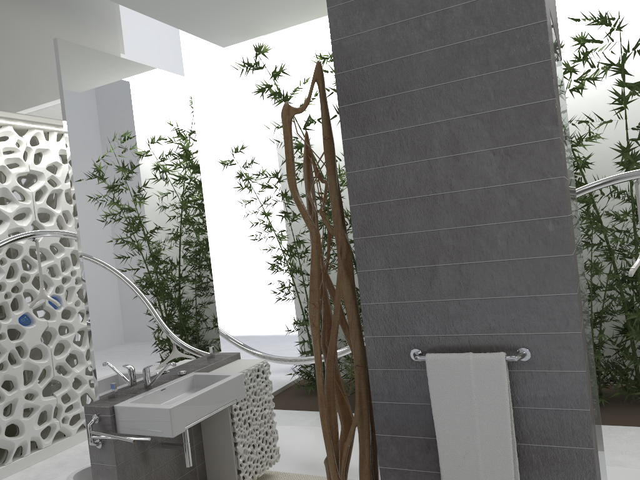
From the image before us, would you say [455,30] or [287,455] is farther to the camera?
[287,455]

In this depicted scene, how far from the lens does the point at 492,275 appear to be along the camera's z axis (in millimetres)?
2006

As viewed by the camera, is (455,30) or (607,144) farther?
(607,144)

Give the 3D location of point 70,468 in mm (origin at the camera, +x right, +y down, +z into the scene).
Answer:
(-2168, 1989, 4826)

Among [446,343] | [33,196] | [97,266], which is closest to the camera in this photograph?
[446,343]

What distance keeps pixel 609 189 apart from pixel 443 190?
417cm

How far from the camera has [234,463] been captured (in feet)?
11.3

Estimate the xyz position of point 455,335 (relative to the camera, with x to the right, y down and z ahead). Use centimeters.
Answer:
(51, 36, 208)

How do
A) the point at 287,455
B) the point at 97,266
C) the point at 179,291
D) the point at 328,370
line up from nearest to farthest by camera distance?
the point at 328,370 → the point at 97,266 → the point at 179,291 → the point at 287,455

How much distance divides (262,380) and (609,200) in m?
3.55

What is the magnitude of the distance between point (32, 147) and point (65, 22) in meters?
1.25

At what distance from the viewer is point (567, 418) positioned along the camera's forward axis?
192cm

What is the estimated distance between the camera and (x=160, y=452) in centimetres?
321

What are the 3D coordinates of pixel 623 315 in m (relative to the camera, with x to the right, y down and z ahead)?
(3.00, 0.75, 5.48)

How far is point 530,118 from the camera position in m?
1.92

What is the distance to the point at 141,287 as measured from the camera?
3373 mm

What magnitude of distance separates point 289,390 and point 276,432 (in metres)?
2.86

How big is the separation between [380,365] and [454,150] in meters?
0.88

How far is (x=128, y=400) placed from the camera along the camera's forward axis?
3001mm

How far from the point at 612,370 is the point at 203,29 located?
5.14 meters

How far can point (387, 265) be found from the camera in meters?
2.18

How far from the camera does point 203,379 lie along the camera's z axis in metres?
3.42

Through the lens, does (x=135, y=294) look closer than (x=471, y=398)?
No
